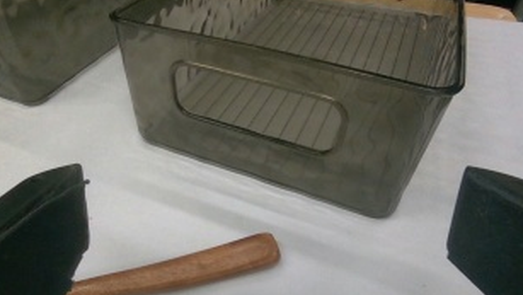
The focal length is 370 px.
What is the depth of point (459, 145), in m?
0.220
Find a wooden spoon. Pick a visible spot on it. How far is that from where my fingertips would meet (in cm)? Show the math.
Where the fingertips would meet: at (258, 179), depth ≈ 11.2 cm
Wooden spoon: at (193, 265), depth ≈ 15.9 cm
Forward = object depth - fingertip depth = 15.9 - 11.2 = 4.7 cm
Right of the fingertips ≈ -2.4 cm
Down from the fingertips ≈ 3.9 cm
Straight-line distance = √(forward² + right² + down²) = √(4.7² + (-2.4)² + 3.9²) = 6.6 cm
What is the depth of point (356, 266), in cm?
16.4
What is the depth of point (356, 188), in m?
0.175
